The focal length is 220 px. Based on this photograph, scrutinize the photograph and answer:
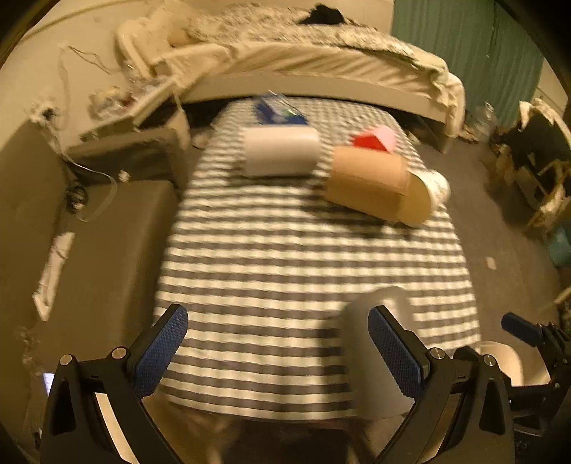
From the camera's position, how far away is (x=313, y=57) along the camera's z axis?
83.6 cm

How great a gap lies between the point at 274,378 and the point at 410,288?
17.7cm

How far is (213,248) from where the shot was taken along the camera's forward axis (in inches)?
9.71

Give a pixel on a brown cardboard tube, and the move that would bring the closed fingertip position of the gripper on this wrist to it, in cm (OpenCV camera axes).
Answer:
[378, 186], offset (10.7, -9.6, 7.9)

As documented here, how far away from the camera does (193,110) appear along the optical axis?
4.348 ft

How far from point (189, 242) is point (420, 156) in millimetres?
1475

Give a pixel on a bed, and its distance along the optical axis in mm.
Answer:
(303, 61), 861 mm

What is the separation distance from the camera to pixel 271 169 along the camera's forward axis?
0.273 metres

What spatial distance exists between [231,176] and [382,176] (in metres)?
0.205

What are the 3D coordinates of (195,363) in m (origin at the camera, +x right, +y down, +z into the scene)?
(-0.081, 0.118, 0.183)

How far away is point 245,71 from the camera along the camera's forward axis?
3.051 ft

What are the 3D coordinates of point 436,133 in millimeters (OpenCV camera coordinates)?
(1199, -832, 1176)

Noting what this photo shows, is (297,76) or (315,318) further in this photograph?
(297,76)

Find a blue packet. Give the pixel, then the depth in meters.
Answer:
(278,111), 0.292 meters

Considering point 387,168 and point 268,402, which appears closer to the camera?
point 268,402

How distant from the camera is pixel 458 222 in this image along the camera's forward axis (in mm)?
868

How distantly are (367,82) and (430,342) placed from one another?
1.284 meters

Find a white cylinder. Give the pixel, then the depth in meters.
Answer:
(282,152), 0.254 meters

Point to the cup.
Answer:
(371, 357)

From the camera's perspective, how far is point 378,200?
218 millimetres

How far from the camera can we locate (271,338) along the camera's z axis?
0.197 meters

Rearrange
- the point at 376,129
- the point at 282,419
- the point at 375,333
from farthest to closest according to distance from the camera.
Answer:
the point at 376,129
the point at 282,419
the point at 375,333
